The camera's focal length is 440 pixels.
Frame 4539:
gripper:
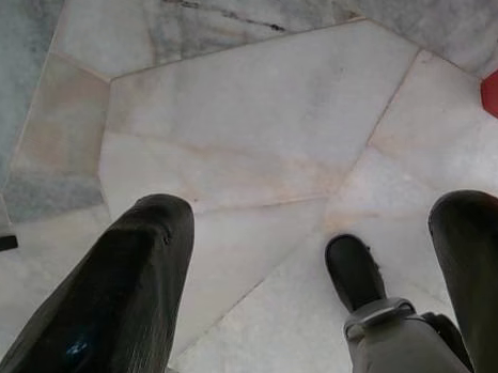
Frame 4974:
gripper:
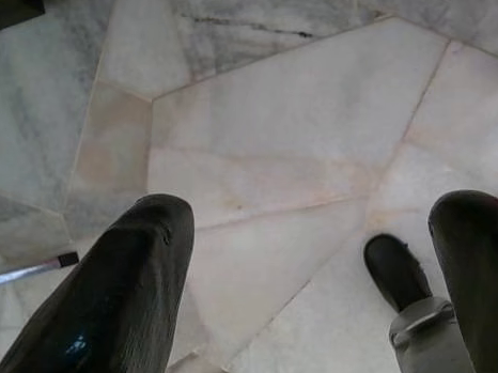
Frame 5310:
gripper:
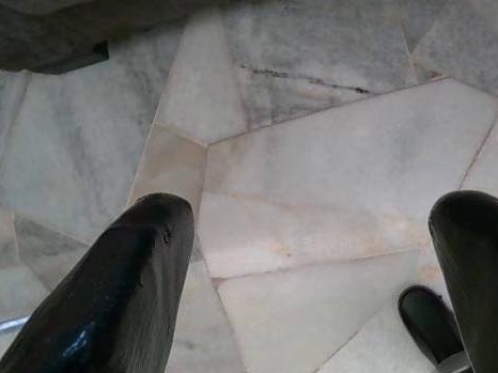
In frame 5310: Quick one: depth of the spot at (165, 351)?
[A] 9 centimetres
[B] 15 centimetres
A
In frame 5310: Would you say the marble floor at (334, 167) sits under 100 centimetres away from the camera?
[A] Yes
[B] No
A
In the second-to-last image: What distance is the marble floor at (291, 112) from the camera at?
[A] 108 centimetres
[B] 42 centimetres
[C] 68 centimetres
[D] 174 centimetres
C
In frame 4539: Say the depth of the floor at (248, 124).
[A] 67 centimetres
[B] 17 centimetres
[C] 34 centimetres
A
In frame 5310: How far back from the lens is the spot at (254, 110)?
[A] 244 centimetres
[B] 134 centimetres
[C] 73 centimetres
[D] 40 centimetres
C
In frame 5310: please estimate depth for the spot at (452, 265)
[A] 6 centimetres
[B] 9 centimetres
B
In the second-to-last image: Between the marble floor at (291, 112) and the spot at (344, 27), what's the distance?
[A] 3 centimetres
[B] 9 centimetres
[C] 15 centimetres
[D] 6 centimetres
C
